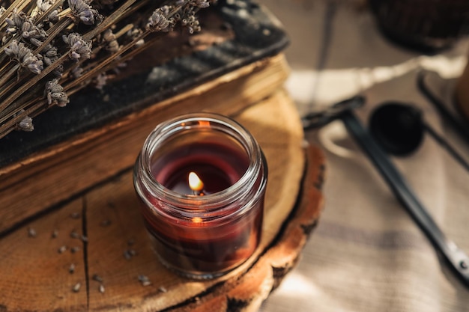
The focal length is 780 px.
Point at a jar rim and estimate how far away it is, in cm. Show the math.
Position in the image: (213, 197)
Edges: (139, 163), (264, 160)
Apparent size = sqrt((264 - 139)^2 + (163 - 160)^2) = 125 px
Physical size ≈ 5.7 cm
Depth = focal length * physical size / apparent size = 780 * 5.7 / 125 = 35.6 cm
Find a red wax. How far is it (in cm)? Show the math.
Position in the image: (202, 164)
Edges: (152, 171), (246, 164)
Apparent size = sqrt((246 - 152)^2 + (171 - 164)^2) = 94 px
Physical size ≈ 4.8 cm
Depth = focal length * physical size / apparent size = 780 * 4.8 / 94 = 39.8 cm
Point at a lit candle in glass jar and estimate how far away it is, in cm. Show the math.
Position in the image: (201, 194)
Edges: (195, 114), (209, 277)
Apparent size = sqrt((209 - 195)^2 + (277 - 114)^2) = 164 px
Physical size ≈ 7.9 cm
Depth = focal length * physical size / apparent size = 780 * 7.9 / 164 = 37.6 cm
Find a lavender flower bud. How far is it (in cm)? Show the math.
Position in the image: (24, 57)
Edges: (9, 45), (41, 69)
Apparent size = sqrt((41 - 9)^2 + (69 - 45)^2) = 40 px
Physical size ≈ 1.7 cm
Depth = focal length * physical size / apparent size = 780 * 1.7 / 40 = 33.1 cm
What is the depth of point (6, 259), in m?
0.387
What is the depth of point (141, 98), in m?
0.400
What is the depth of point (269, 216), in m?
0.409
